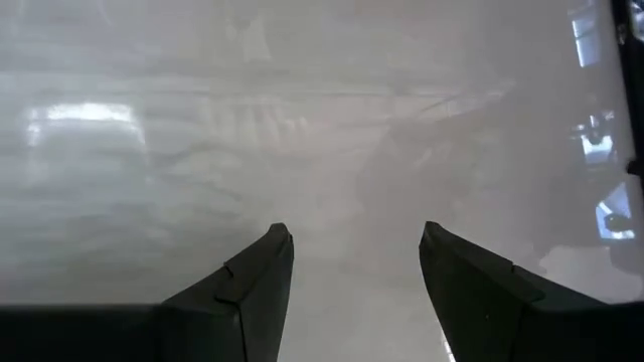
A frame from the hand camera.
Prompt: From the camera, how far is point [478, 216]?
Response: 202mm

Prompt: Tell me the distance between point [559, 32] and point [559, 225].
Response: 192mm

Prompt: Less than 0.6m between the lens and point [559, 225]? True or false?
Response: true

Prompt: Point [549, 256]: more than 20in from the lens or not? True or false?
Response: false

